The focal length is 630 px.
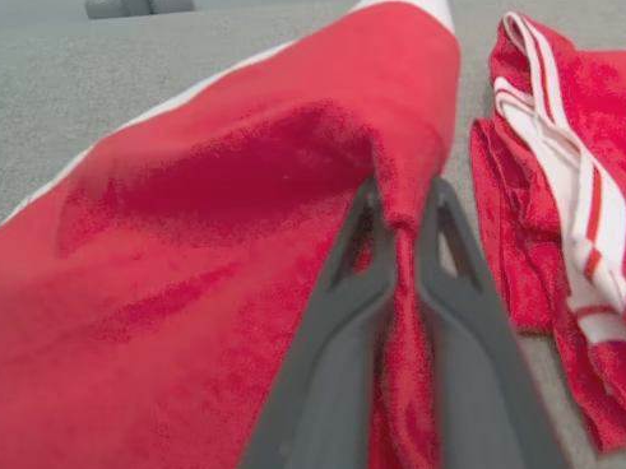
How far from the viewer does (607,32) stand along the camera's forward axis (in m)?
0.294

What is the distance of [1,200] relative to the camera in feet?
0.802

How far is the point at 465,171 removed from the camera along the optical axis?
22.8 cm

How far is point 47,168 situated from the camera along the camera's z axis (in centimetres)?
25.3

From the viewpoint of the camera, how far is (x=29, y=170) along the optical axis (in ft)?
0.835
